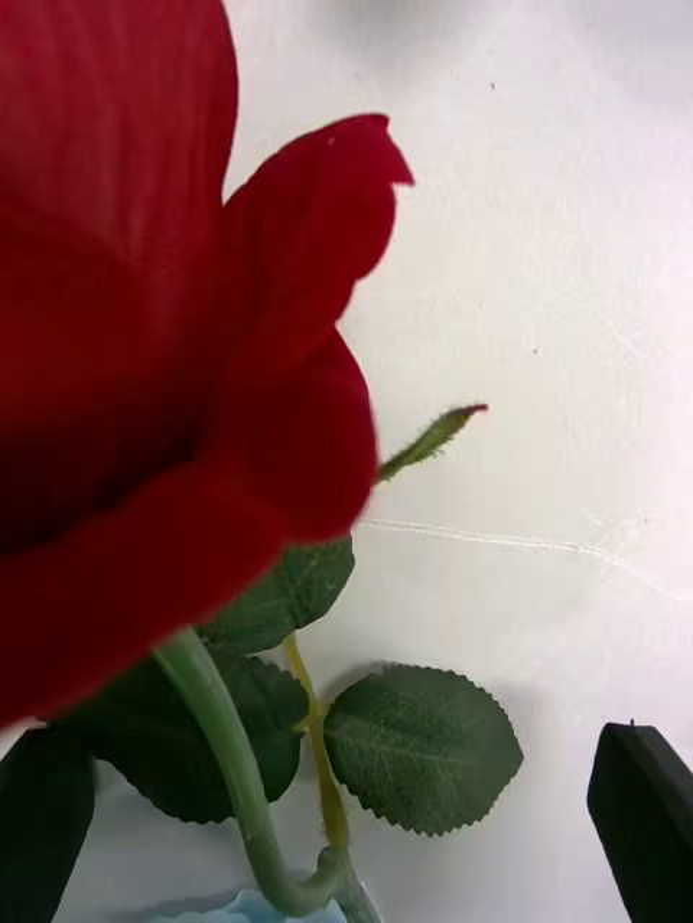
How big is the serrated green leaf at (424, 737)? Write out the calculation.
Actual span ~ 3.5 cm
Edges: (371, 811), (467, 678)
Span in the image = sqrt((467 - 371)**2 + (811 - 678)**2) = 164 px
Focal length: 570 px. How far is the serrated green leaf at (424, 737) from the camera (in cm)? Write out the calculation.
Depth = focal length * actual span / span in the image = 570 * 3.5 / 164 = 12.2 cm
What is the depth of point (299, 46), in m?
0.088
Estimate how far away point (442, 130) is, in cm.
9.8
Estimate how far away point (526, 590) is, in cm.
12.8
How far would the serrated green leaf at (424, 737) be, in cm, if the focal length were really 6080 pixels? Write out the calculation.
Depth = focal length * actual span / span in the image = 6080 * 3.5 / 164 = 129.8 cm
